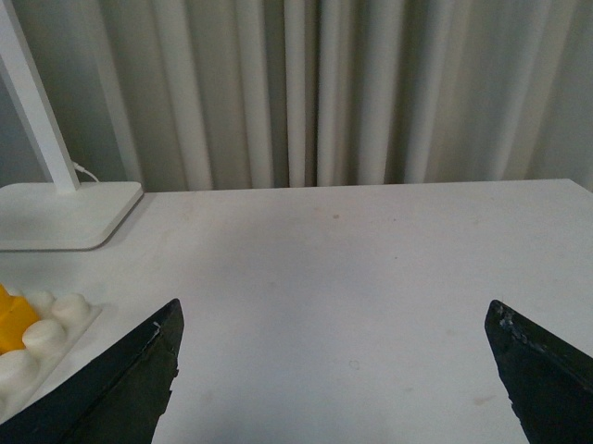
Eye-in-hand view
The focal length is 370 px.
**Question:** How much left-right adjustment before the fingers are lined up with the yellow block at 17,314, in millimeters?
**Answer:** left by 236 mm

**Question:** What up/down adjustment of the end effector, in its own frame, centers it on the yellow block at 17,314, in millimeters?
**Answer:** down by 141 mm

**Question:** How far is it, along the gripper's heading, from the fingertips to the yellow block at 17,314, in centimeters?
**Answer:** 14.4 cm

